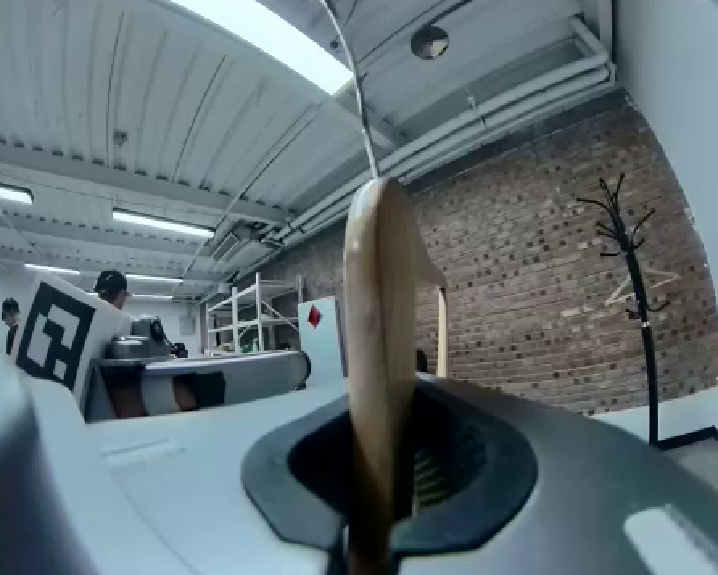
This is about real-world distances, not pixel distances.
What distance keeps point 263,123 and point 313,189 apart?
1.10 m

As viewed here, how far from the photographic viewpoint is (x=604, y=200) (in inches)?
39.38

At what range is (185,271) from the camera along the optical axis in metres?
4.11

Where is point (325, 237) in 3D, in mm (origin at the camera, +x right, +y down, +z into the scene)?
(-402, -589, 2891)

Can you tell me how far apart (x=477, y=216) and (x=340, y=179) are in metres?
1.46

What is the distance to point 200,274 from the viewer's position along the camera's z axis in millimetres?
4332

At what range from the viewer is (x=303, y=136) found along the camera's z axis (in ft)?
5.93

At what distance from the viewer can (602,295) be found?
1055mm

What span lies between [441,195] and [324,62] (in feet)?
4.37

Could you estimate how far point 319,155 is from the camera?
2.08m

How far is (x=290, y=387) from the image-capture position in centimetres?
17.0

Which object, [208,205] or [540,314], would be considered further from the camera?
[208,205]

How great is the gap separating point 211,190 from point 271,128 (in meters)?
1.16

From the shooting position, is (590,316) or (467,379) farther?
(467,379)

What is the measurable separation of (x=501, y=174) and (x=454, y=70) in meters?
0.84

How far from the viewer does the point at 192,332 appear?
15.891 feet

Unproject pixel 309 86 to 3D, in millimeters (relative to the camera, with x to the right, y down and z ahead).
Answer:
(-328, -1142, 1143)

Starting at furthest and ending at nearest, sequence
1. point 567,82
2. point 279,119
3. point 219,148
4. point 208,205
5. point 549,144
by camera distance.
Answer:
1. point 208,205
2. point 219,148
3. point 279,119
4. point 549,144
5. point 567,82

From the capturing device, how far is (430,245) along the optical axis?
192.4cm

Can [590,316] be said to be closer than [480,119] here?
Yes

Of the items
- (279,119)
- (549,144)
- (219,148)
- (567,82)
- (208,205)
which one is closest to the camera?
(567,82)

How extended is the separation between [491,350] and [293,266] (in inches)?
105.61

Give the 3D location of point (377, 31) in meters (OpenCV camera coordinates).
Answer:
(0.041, -1.437, 0.949)
